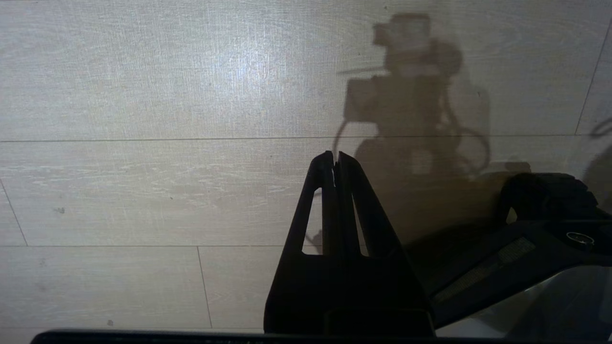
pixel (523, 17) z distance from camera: 417 millimetres
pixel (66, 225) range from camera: 543 millimetres
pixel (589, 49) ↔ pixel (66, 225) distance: 868 millimetres
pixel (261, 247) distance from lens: 550 millimetres
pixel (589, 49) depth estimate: 430 millimetres
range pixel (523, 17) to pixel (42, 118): 715 millimetres
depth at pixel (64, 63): 445 millimetres
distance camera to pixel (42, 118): 474 millimetres
